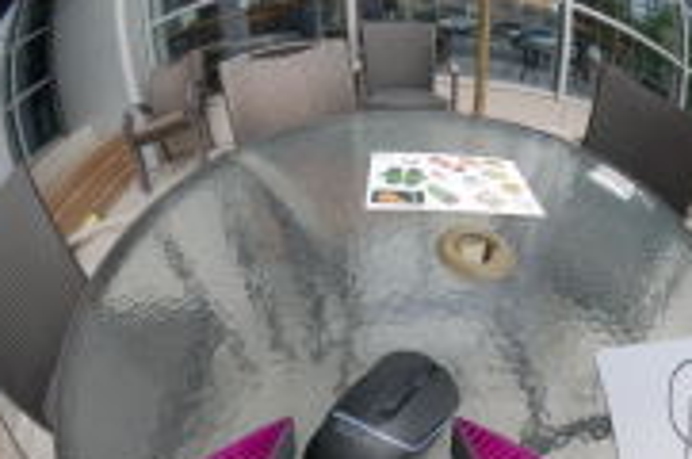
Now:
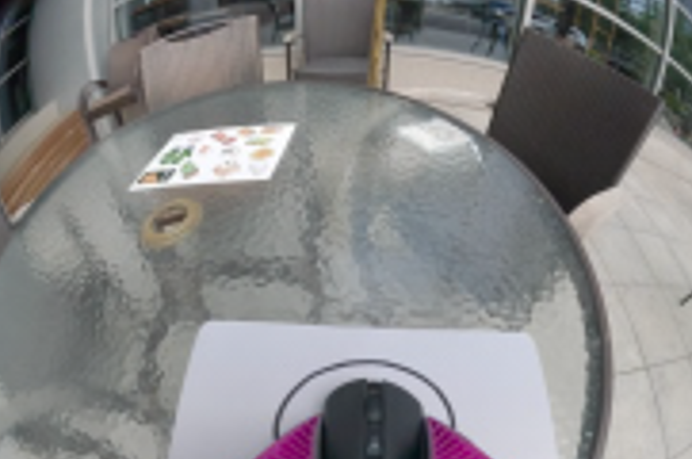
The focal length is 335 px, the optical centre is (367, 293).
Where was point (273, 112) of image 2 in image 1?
[473, 144]
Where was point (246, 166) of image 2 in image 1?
[509, 199]
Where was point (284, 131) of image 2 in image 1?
[508, 166]
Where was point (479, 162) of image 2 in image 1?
[653, 207]
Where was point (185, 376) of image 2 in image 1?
[606, 406]
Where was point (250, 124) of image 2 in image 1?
[463, 153]
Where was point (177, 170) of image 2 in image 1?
[425, 193]
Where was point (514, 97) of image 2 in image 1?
[600, 134]
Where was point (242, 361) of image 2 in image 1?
[637, 379]
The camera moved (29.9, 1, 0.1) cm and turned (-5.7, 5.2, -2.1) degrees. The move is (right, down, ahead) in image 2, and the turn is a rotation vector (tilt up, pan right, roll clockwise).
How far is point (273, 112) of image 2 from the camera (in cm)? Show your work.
Same point in image 1: (473, 144)
Lens distortion: too large to triangulate
Depth: about 48.3 cm
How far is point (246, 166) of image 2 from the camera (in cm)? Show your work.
Same point in image 1: (509, 199)
Lens distortion: too large to triangulate
Depth: about 38.1 cm
